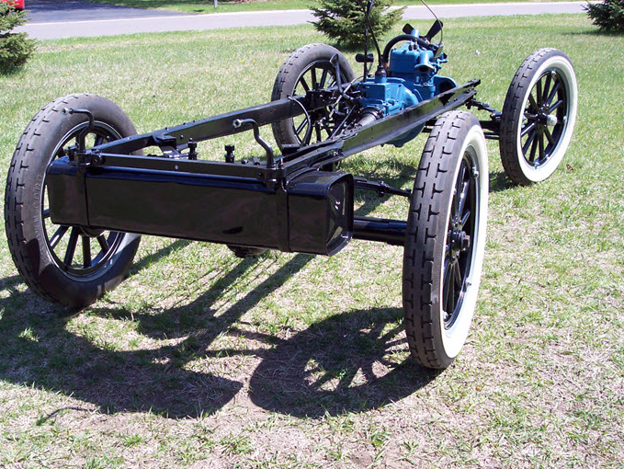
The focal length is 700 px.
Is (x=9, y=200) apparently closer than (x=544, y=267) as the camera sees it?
Yes

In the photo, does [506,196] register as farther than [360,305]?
Yes

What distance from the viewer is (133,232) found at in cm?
311

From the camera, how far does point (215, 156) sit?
21.6 feet

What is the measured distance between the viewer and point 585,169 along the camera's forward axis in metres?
6.29

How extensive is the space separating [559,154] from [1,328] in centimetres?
468

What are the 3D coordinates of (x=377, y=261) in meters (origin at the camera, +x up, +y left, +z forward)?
(-0.18, -0.43, 4.60)

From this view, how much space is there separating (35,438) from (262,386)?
100 cm

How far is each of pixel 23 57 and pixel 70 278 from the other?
8.55 metres

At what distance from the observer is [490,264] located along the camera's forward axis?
454 cm

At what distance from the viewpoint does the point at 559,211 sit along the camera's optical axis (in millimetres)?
5380

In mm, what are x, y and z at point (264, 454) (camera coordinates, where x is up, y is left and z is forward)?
(-877, 191, 2790)

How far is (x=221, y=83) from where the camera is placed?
10.4 meters

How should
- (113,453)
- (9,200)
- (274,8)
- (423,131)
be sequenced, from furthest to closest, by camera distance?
1. (274,8)
2. (423,131)
3. (9,200)
4. (113,453)

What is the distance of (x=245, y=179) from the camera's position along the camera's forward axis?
2894mm

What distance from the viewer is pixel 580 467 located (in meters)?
2.74

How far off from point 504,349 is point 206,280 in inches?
72.1

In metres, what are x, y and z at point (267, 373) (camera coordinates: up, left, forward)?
(-0.67, 0.21, 3.35)

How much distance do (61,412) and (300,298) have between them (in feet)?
5.07

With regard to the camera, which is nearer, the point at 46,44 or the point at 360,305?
the point at 360,305

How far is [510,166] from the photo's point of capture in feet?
18.4

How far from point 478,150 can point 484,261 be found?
1344 mm

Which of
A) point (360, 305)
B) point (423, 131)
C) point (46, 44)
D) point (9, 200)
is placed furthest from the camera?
point (46, 44)
